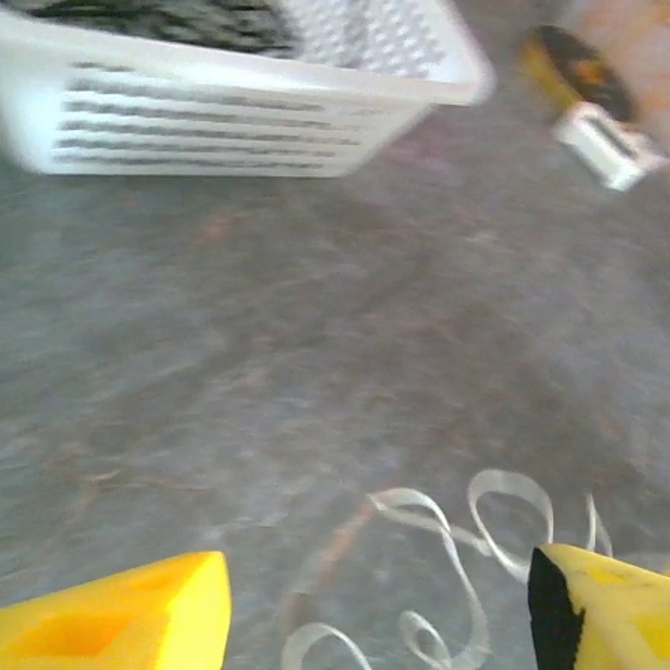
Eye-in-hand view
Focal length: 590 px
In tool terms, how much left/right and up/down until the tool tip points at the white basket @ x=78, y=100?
Left: 11.9 cm / up: 6.4 cm

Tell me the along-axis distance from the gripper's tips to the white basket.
18.2 cm

